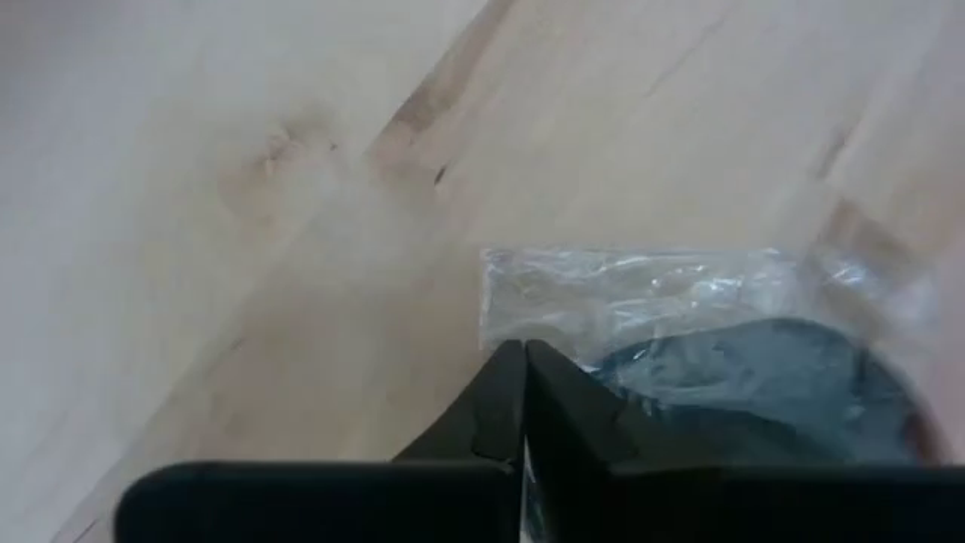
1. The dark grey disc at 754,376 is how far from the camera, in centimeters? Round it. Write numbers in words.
twelve centimetres
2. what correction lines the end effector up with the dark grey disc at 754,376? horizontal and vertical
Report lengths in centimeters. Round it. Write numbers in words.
right by five centimetres, down by one centimetre
